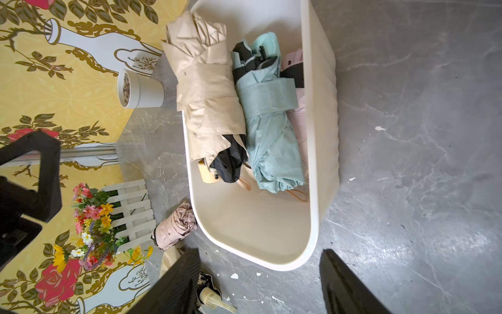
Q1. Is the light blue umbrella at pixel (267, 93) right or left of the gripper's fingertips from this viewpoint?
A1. right

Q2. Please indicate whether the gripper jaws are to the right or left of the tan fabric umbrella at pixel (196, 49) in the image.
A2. right

